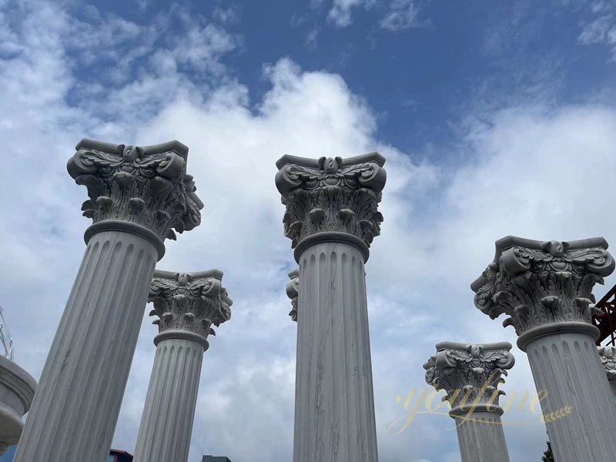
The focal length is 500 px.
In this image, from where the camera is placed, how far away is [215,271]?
64.9 feet

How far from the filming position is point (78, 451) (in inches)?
378

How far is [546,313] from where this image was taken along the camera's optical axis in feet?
52.2

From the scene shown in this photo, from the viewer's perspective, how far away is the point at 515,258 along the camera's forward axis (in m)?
16.1

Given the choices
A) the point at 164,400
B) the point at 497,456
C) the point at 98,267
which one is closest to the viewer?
the point at 98,267

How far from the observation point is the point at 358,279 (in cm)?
1242

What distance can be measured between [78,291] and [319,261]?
18.7 ft

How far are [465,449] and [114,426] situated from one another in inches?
699

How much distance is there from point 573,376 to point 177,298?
44.5 ft

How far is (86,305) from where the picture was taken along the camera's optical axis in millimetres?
11266

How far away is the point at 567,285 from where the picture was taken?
52.4 feet

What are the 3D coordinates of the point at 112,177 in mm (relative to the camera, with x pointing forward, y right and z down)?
(13148, -5132, -1402)

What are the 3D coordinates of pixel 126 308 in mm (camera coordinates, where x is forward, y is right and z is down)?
(11648, -4207, 1796)

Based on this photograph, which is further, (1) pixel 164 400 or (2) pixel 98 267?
(1) pixel 164 400

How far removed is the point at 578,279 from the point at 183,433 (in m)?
13.9

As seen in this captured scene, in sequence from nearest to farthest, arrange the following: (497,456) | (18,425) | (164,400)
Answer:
(18,425), (164,400), (497,456)

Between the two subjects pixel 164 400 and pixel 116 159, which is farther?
pixel 164 400

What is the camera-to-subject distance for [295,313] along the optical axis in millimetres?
19281

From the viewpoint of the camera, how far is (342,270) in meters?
12.4

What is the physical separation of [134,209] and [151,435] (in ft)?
26.3

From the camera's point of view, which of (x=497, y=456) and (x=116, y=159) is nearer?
(x=116, y=159)

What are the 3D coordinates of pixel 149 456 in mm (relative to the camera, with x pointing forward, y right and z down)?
(15867, -5001, 7118)

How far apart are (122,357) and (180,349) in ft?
24.4
